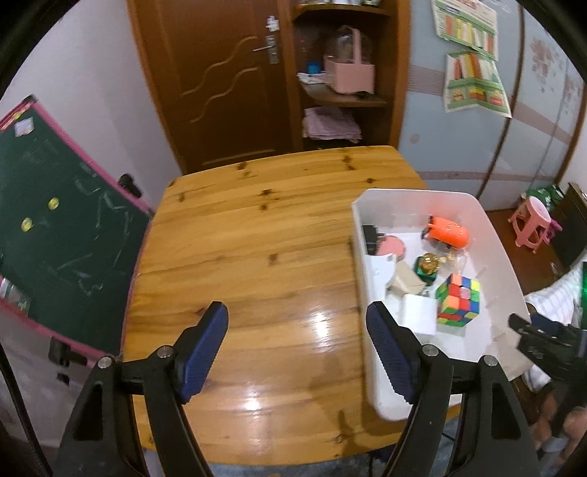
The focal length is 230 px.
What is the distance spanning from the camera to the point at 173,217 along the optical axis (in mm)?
471

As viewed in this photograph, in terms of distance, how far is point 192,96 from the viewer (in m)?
1.105

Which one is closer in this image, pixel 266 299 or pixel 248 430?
pixel 248 430

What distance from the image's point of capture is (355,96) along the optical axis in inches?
31.24

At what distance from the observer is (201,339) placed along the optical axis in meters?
0.081

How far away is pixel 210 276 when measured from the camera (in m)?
0.363

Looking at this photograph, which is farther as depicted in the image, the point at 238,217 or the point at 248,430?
the point at 238,217

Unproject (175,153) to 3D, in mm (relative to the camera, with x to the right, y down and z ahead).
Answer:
(-821, -602, 1363)

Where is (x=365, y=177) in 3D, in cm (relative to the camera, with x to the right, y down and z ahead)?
(16.4, -14.2, 49.4)

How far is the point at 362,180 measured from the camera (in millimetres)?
484

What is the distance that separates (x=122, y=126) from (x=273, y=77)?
2.864ft

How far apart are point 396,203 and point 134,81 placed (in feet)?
4.647

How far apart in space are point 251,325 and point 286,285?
0.081 m

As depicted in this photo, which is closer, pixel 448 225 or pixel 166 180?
pixel 448 225

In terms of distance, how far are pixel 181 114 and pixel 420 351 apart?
1.587m

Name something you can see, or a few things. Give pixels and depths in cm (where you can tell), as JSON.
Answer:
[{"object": "varnished wooden bench", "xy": [257, 257], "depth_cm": 37.9}, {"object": "white plastic rectangular bin", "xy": [503, 264]}]

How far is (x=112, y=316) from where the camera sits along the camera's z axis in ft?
1.366

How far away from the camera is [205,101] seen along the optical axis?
3.772 feet
